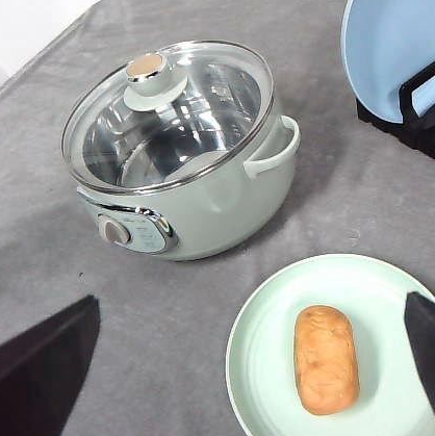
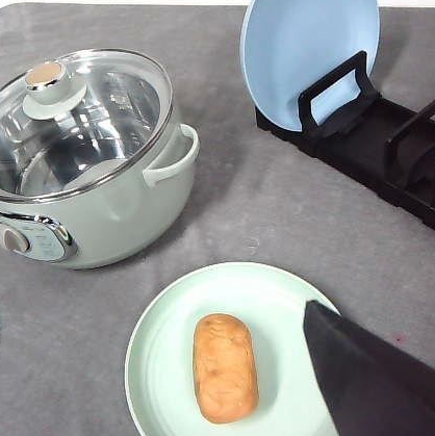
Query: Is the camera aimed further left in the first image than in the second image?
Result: yes
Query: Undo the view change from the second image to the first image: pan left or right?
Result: right
